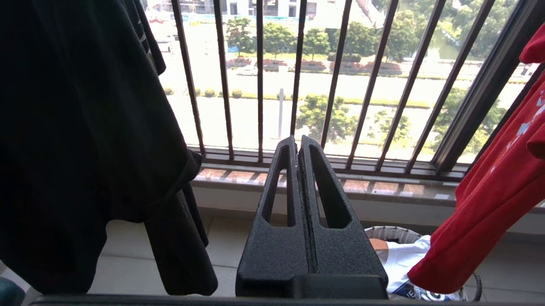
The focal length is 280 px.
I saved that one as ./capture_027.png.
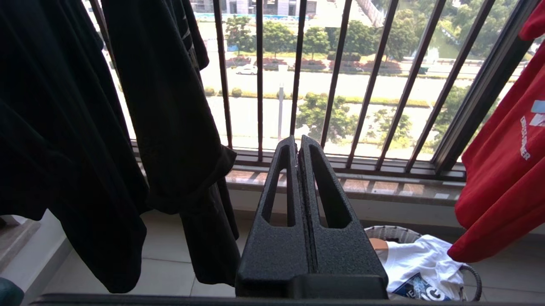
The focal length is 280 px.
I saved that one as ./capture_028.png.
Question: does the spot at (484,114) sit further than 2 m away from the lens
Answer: no

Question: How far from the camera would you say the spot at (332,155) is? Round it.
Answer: roughly 1.2 m

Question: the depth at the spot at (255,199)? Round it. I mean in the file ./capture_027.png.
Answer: roughly 1.2 m

